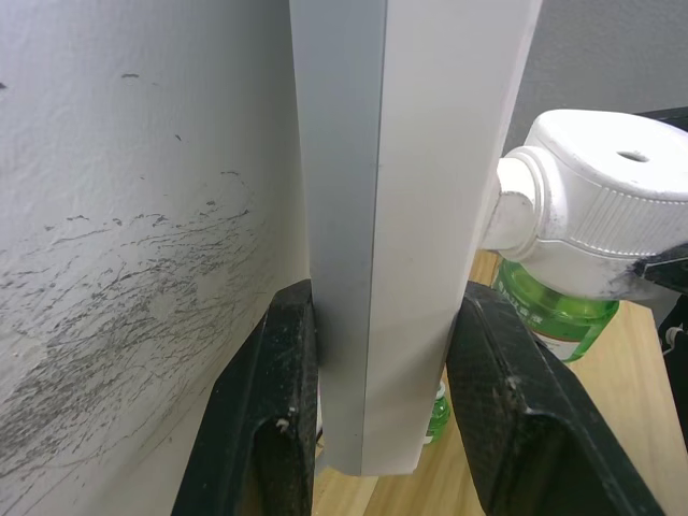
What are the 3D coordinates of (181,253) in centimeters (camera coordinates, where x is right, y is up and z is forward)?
(-3.8, 0.0, 10.1)

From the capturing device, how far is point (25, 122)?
0.061 metres

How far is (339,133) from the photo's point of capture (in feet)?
0.204

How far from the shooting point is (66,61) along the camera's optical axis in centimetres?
6.3

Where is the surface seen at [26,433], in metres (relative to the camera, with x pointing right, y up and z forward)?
(-0.061, -0.035, 0.083)

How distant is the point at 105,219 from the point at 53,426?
0.151ft

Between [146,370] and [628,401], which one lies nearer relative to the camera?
[146,370]

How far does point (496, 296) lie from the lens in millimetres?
80

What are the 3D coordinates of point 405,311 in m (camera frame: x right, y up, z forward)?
(0.012, -0.010, 0.077)

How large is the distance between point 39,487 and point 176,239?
61 millimetres

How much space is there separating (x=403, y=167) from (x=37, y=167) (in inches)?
2.18

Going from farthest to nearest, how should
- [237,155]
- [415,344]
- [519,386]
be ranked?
[237,155] → [415,344] → [519,386]

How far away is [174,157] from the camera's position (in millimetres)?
88

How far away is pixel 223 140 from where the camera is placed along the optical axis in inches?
3.83

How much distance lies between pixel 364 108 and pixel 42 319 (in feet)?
0.221

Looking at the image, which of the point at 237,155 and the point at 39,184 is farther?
the point at 237,155

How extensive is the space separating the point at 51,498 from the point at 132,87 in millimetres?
92

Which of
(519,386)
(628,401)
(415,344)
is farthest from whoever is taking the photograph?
(628,401)

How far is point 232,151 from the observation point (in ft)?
0.333

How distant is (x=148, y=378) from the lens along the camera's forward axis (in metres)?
0.110

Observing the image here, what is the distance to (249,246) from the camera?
0.126 m

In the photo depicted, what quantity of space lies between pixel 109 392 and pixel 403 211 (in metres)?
0.082
